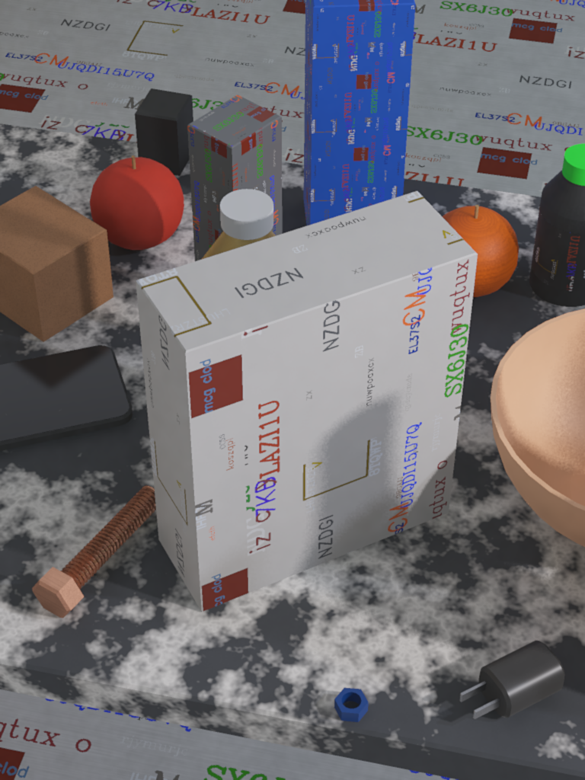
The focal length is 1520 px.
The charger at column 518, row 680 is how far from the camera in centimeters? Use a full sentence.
The camera sees the charger at column 518, row 680 at a depth of 81.9 cm.
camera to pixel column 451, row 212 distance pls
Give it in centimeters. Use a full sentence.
The distance from the camera to pixel column 451, row 212 is 106.6 cm.
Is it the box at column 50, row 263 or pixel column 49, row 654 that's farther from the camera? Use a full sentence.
Of the box at column 50, row 263 and pixel column 49, row 654, the one farther from the camera is the box at column 50, row 263.
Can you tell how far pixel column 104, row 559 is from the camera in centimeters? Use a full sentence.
Measured from the camera, pixel column 104, row 559 is 89.5 cm away.
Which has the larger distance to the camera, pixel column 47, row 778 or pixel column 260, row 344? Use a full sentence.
Ranking pixel column 47, row 778 and pixel column 260, row 344 by depth, the farther comes out as pixel column 47, row 778.
